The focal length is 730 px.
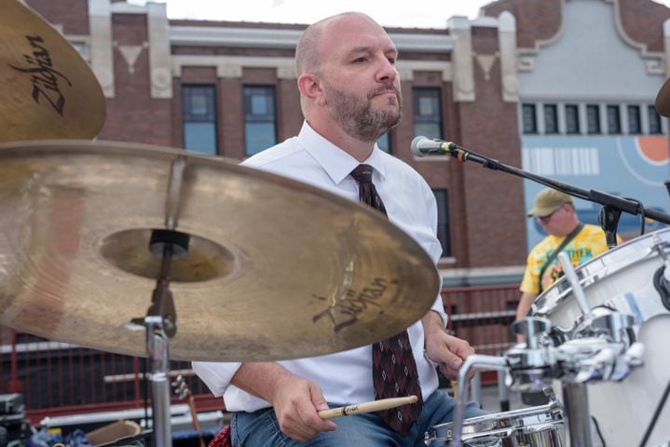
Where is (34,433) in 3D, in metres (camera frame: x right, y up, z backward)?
(-2.02, -1.41, -4.91)

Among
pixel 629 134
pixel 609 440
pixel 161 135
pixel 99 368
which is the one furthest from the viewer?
pixel 629 134

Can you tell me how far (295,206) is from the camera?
1144 mm

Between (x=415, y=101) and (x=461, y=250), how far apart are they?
4.21 m

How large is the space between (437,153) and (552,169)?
18.2 m

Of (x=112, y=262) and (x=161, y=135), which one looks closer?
(x=112, y=262)

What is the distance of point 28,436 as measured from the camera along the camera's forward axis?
488 centimetres

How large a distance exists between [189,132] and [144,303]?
1721 cm

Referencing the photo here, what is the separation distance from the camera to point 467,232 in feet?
63.9

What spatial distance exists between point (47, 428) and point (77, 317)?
13.9ft

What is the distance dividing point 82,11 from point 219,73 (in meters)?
3.62

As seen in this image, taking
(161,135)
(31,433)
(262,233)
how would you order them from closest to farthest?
(262,233), (31,433), (161,135)

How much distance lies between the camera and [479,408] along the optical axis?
7.30 ft

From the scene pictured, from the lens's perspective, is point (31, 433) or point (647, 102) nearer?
point (31, 433)

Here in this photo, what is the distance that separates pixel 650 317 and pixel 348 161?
963 mm

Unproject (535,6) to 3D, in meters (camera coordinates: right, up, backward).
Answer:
(5.69, 6.16, -20.77)

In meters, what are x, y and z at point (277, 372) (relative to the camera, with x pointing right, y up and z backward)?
(-0.15, -0.38, -1.84)

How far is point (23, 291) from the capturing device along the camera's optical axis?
1.51 metres

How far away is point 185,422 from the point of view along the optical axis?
18.9ft

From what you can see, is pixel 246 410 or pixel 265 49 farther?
pixel 265 49

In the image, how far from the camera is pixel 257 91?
18766 millimetres

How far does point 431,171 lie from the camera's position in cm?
1952

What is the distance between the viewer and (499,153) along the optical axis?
64.8 feet
